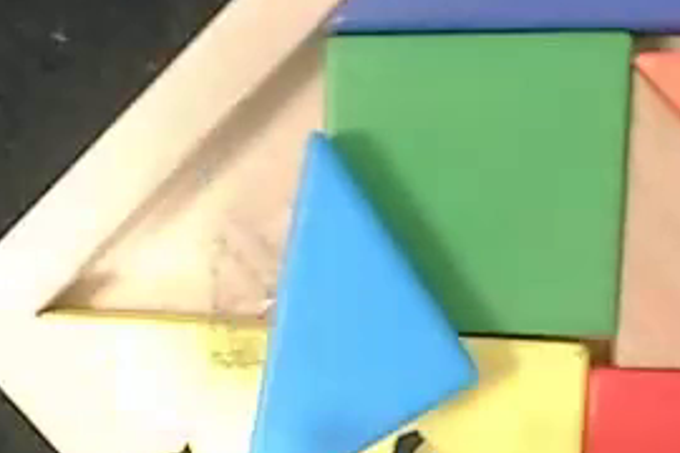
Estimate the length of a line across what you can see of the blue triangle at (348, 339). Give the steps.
Real size ~ 2.4 cm
Endpoints: (271, 326), (469, 360)
Apparent size = sqrt((469 - 271)**2 + (360 - 326)**2) = 201 px
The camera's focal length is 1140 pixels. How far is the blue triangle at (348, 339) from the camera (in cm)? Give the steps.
Distance = focal length * real size / apparent size = 1140 * 2.4 / 201 = 13.6 cm
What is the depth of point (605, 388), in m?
0.14
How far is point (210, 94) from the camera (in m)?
0.15
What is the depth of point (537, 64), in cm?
13.5
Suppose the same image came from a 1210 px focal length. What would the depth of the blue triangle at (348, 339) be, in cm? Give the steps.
Distance = focal length * real size / apparent size = 1210 * 2.4 / 201 = 14.4 cm
